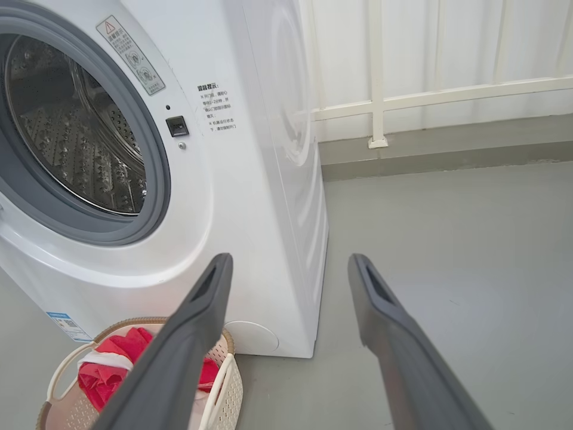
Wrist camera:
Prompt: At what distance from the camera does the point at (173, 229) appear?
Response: 45.7cm.

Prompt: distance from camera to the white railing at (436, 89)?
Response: 124.2cm.

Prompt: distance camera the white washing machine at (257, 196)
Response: 37.3cm.

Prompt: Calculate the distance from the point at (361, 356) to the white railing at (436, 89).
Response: 113.4cm.

